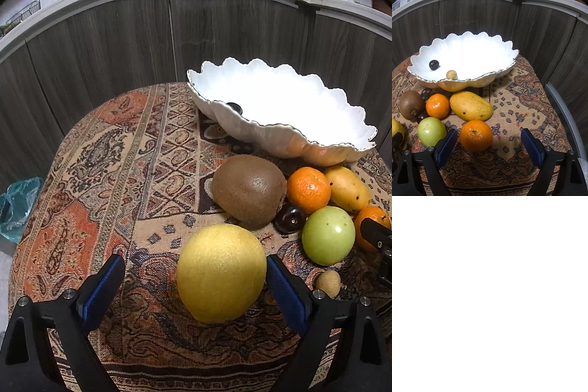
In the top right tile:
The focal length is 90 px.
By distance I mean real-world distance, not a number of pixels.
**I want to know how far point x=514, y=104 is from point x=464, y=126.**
11 centimeters

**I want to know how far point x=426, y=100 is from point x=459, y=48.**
22 centimeters

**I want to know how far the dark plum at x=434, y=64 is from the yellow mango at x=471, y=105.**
18 centimeters

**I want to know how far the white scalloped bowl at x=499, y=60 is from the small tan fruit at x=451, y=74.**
13 centimeters

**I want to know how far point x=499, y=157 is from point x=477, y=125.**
6 centimeters

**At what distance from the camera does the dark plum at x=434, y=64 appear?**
21 centimeters

